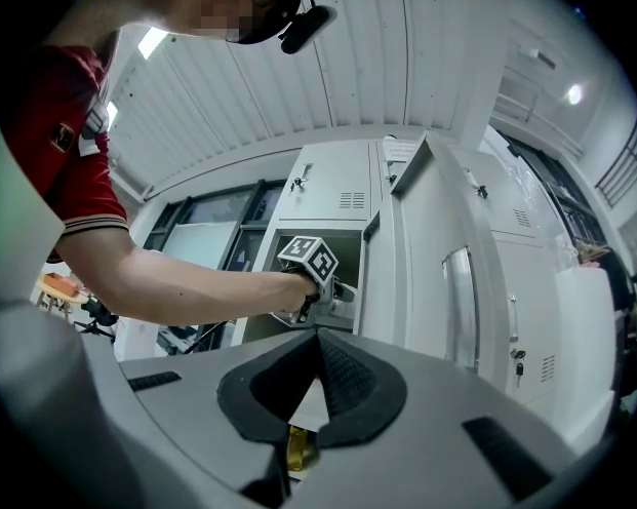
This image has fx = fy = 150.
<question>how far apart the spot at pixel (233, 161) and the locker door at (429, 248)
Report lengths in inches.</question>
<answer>Estimated: 89.4 inches.</answer>
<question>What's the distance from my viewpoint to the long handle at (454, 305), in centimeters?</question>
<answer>I'd estimate 9.4 centimeters.</answer>
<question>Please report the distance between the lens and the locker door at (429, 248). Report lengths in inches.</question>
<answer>5.8 inches from the camera.</answer>
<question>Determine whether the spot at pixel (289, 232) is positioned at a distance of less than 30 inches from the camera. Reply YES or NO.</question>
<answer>YES</answer>
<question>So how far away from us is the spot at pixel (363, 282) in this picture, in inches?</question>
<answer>It's roughly 12.4 inches from the lens.</answer>
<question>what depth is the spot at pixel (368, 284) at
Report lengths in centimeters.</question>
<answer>30.4 centimeters.</answer>
